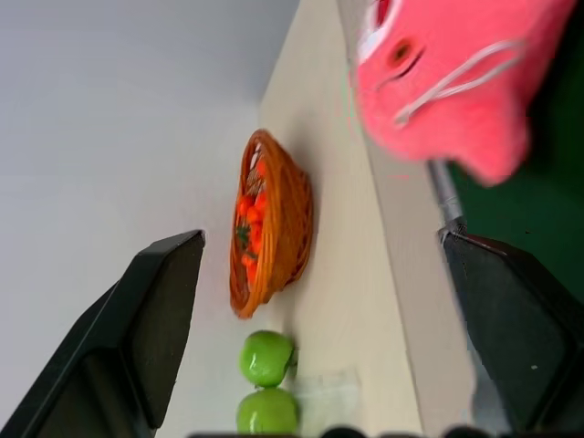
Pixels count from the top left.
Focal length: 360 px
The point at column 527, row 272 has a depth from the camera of 3 inches.
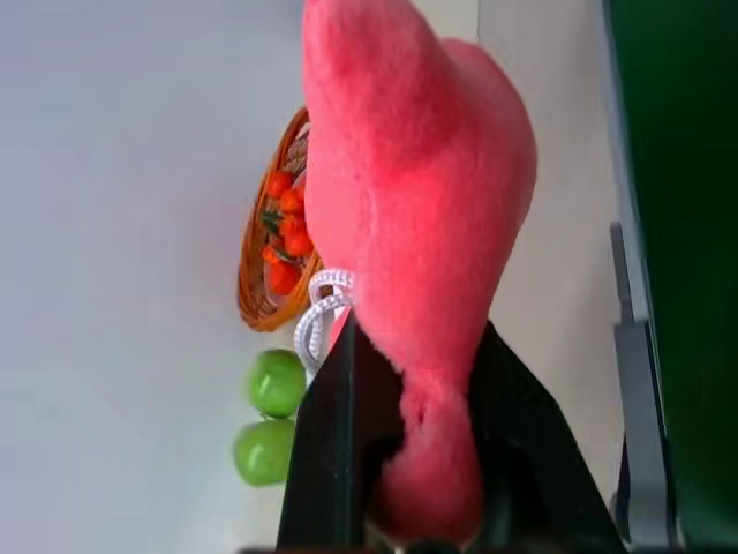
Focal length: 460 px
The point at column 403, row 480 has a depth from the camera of 2 inches.
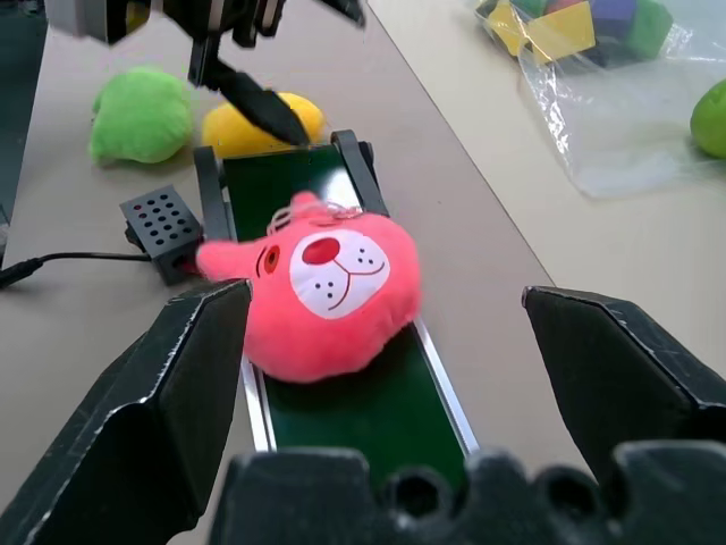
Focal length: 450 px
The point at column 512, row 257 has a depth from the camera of 13 inches.
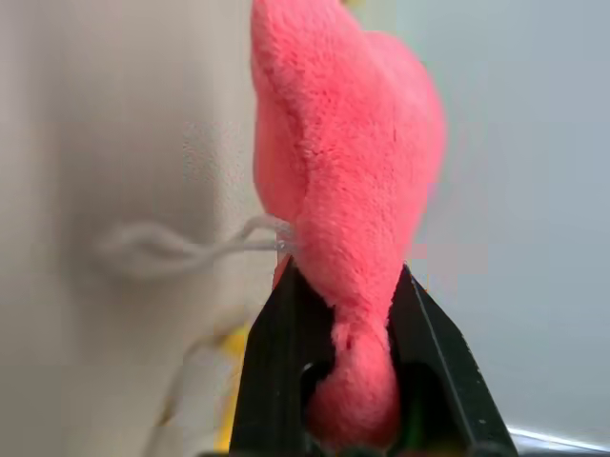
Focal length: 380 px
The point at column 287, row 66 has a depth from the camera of 2 inches.
